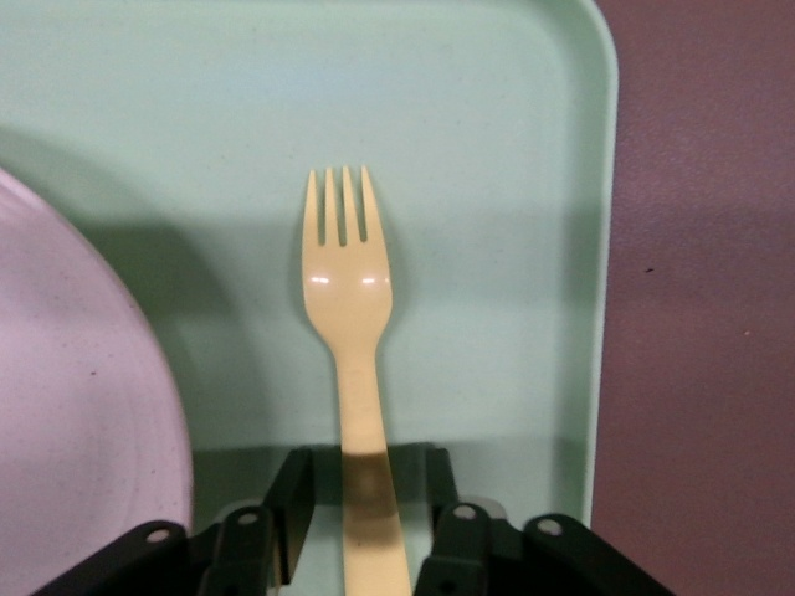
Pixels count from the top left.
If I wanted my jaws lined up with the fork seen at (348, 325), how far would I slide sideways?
0.5 cm left
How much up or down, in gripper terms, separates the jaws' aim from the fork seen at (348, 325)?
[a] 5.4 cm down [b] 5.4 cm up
b
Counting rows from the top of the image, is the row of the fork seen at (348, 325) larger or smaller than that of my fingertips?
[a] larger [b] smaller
b
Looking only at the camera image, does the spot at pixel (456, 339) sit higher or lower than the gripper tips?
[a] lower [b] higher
b
